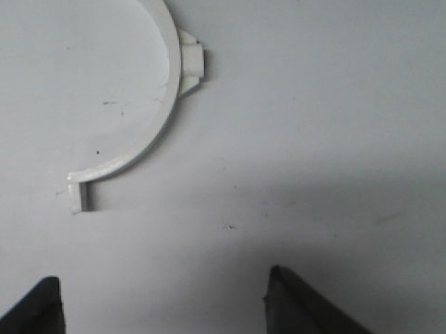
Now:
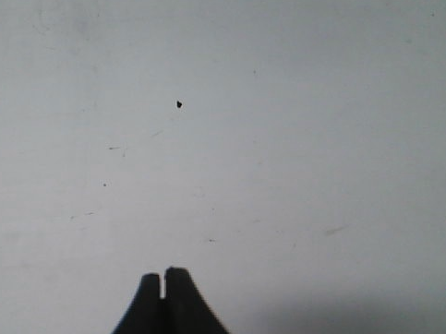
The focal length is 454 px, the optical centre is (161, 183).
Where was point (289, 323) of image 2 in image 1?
hidden
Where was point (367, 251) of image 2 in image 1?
[426, 244]
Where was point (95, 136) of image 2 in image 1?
[85, 85]
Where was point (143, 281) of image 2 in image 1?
on the gripper
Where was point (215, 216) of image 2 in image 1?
[238, 195]
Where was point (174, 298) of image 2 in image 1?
on the gripper
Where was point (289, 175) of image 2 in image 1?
[336, 144]
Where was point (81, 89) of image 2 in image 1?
[65, 18]
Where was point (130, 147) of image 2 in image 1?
[131, 101]
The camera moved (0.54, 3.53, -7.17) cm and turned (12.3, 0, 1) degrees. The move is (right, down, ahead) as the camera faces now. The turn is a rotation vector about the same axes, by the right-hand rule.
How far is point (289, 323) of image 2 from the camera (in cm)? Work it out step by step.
In image 1: hidden, so can't triangulate
Estimated depth ≈ 29.1 cm
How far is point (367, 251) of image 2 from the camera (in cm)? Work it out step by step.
In image 1: (426, 244)
Lens distortion: small
With the camera's turn undone = (426, 244) rotated by (-12.3, 0, -1) degrees = (442, 343)
Disparity in y = 343 - 251 = 92 px
Pixels from centre = 343 - 183 = 160 px
Depth = (focal length · move down - pixels from centre · move ahead) / disparity = (454 · 3.53 - 160 · (-7.17)) / 92 = (1602.62 - (-1147.2)) / 92 = 2749.82 / 92 = 29.9 cm
